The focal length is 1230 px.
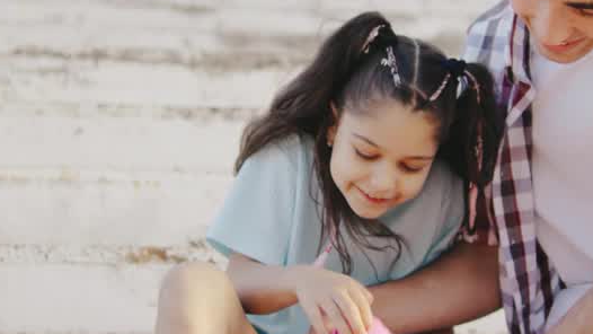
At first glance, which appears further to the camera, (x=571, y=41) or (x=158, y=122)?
(x=158, y=122)

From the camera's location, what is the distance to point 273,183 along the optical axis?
2.21 m

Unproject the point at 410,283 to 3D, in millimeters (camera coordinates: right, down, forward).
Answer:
(200, 203, 2161)

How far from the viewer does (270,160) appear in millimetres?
2225

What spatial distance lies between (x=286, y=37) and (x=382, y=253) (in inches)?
96.0

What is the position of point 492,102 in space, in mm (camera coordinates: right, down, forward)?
(347, -114, 2165)

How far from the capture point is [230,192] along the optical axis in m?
2.23

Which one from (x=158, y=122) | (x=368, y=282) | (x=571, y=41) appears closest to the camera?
(x=571, y=41)

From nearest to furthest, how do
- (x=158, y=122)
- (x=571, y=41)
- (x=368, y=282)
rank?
(x=571, y=41), (x=368, y=282), (x=158, y=122)

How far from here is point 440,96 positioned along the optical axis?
2136 millimetres

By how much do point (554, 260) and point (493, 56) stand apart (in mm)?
393

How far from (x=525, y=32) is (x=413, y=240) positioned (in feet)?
1.44

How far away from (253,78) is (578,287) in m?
1.53

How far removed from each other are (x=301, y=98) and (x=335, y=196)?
192 mm

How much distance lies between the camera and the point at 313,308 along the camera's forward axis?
1939 mm

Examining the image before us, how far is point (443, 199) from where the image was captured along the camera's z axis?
2.27 m

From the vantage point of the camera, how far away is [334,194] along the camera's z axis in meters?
2.21

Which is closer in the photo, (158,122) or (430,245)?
(430,245)

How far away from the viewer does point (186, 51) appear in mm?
3449

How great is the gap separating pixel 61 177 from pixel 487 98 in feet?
3.45

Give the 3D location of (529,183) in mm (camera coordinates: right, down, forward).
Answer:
(398, 28, 2091)

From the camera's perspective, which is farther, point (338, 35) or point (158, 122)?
point (158, 122)

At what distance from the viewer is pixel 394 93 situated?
2.13 metres
